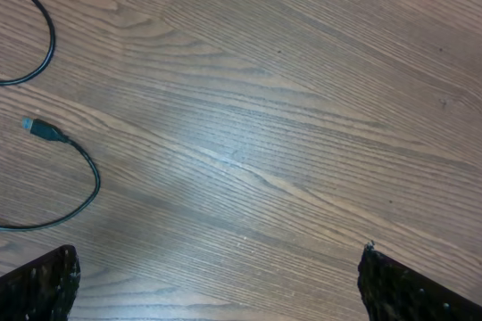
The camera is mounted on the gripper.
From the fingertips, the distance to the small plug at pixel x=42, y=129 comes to 284 mm.
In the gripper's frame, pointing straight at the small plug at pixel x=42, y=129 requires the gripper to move down.
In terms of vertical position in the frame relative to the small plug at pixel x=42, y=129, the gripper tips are further down.
